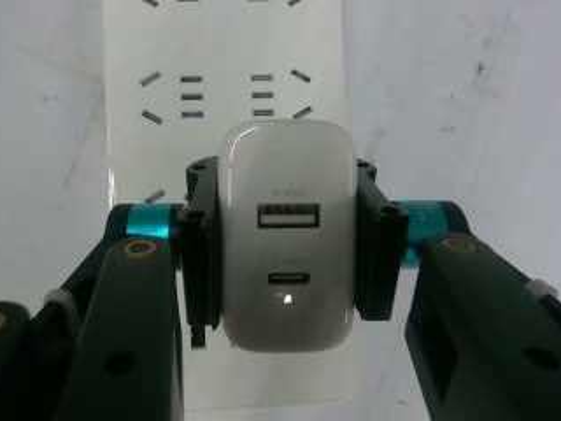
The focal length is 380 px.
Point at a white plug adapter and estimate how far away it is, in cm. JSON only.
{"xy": [286, 160], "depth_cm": 9.3}
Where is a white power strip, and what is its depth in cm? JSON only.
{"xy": [218, 64], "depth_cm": 13.6}
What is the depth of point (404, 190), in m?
0.170
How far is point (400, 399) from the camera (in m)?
0.169
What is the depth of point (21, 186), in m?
0.159
